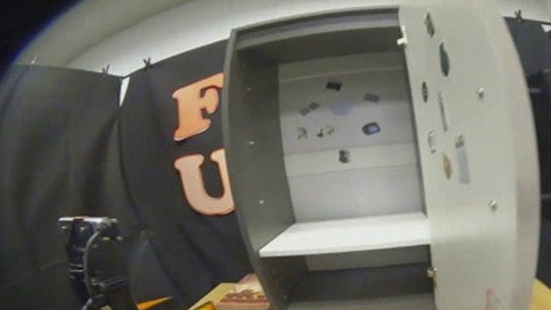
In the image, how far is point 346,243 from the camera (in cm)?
53.9

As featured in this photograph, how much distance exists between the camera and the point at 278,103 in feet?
2.86

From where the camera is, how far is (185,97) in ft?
3.61

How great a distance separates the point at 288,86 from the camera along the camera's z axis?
0.87m

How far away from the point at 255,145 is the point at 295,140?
20.3 centimetres

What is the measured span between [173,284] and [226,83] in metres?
1.06

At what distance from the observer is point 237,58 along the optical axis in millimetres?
624

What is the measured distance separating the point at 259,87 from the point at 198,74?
1.687 feet

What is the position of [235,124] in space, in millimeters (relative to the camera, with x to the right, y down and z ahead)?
(-96, -79, 619)

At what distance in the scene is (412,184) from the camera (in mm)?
806

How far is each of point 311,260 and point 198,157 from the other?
650 mm

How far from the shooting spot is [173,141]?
110.8cm

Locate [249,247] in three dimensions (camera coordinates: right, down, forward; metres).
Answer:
(-0.064, 0.215, 0.579)

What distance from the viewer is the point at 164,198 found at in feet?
3.66

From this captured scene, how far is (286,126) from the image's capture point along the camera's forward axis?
87.4 cm

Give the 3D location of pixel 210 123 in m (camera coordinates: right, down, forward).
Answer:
(-0.288, -0.158, 1.130)
